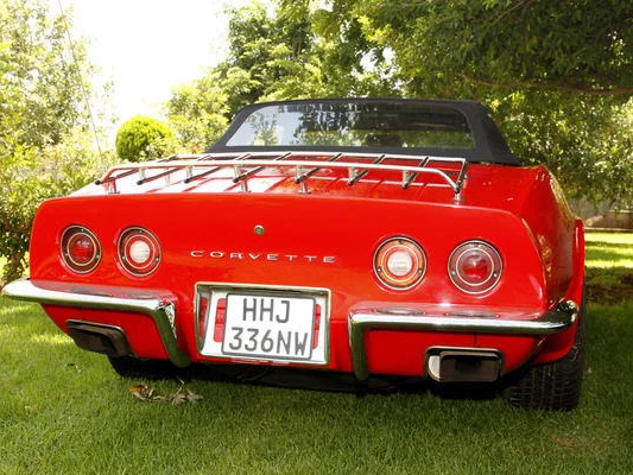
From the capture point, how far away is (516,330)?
2.23m

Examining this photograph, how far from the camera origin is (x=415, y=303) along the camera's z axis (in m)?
2.37

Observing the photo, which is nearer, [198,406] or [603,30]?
[198,406]

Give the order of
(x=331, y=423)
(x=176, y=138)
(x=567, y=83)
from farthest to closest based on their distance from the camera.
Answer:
(x=176, y=138)
(x=567, y=83)
(x=331, y=423)

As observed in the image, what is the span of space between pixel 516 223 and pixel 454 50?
374 centimetres

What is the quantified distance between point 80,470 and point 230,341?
2.18 ft

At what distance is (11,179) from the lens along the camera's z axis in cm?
697

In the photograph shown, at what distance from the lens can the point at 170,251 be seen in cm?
261

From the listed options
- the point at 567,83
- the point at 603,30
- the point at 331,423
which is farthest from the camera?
the point at 567,83

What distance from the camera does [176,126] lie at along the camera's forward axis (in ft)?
80.1

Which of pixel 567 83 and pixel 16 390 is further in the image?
pixel 567 83

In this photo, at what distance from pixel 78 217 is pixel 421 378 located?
1.40m

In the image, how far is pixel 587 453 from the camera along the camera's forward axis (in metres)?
2.72

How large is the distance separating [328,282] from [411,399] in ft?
3.86

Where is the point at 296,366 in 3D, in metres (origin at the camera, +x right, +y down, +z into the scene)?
(-0.07, 0.44, 2.50)

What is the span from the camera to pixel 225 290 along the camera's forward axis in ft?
8.38

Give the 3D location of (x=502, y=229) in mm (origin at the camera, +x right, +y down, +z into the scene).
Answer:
(591, -24, 2307)

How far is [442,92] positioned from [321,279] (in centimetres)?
540

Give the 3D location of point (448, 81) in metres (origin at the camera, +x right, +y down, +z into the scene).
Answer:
(1.19, -1.41, 6.58)

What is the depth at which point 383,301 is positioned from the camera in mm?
2388

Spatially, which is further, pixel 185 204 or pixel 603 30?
pixel 603 30

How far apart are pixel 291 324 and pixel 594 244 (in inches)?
632

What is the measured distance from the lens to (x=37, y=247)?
2812mm
